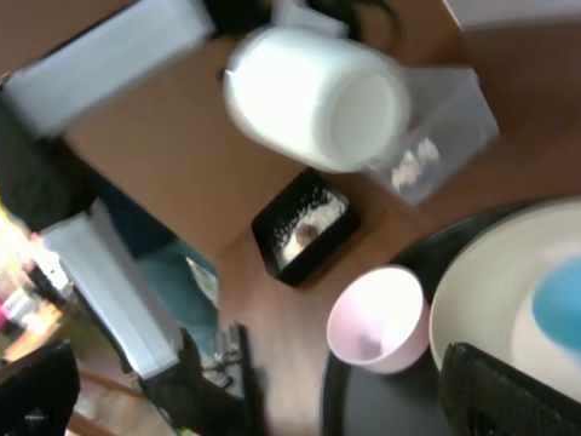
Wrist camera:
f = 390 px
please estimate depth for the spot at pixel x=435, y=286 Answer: 47.2 centimeters
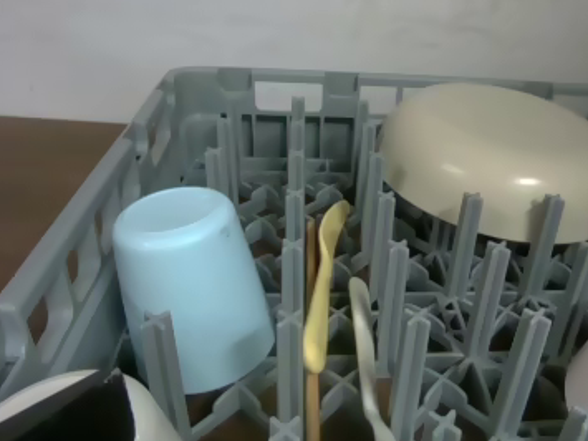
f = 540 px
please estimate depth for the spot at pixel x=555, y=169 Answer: 32.8 centimeters
